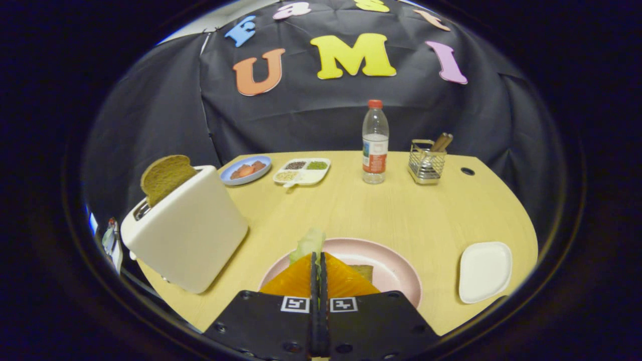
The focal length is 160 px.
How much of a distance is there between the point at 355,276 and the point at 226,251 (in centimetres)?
23.7

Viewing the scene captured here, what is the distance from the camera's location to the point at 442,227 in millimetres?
241

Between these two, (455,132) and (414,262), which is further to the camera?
(455,132)

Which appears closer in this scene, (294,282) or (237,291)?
(294,282)

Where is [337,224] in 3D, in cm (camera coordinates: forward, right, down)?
(29.6, 2.2, 8.7)

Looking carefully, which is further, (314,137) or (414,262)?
(314,137)

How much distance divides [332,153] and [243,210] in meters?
0.42

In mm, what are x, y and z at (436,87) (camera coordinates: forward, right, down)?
(462, 506, -503)

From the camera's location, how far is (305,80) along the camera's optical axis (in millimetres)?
597

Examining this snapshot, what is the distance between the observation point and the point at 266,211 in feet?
1.14

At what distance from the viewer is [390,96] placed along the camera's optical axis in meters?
0.56

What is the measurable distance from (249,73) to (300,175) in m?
0.74

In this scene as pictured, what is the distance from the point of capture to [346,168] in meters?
0.51

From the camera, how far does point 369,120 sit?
12.86 inches

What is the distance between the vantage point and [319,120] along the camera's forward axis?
691 mm

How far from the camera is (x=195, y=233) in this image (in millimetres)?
163

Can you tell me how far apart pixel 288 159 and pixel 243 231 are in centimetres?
42.0

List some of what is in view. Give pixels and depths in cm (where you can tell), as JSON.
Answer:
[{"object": "pink plate", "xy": [395, 271], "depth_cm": 17.6}, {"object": "bread slice", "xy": [361, 271]}, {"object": "toaster", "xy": [188, 228]}, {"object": "leafy greens", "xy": [308, 244]}]
